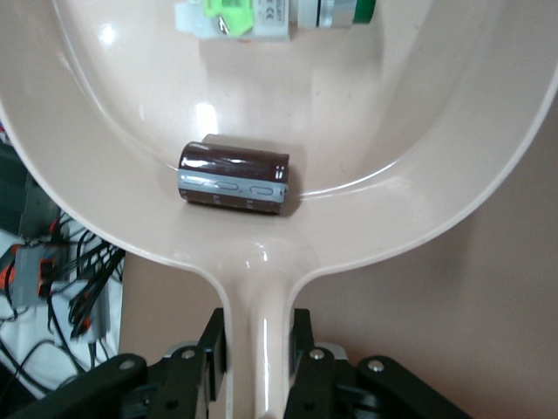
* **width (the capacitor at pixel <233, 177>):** 0.028 m.
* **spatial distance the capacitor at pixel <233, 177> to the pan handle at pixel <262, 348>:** 0.076 m.
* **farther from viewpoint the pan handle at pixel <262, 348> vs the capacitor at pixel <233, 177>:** The capacitor.
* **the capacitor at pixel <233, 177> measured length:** 0.051 m.
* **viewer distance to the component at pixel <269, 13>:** 0.145 m.
